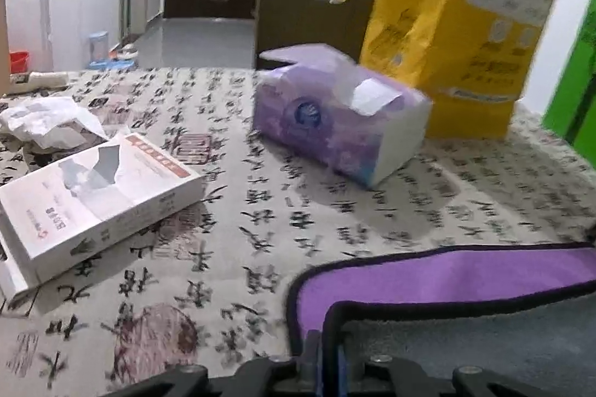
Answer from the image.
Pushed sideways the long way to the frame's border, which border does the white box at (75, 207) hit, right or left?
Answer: right
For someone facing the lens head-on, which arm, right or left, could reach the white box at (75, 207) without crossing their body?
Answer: right
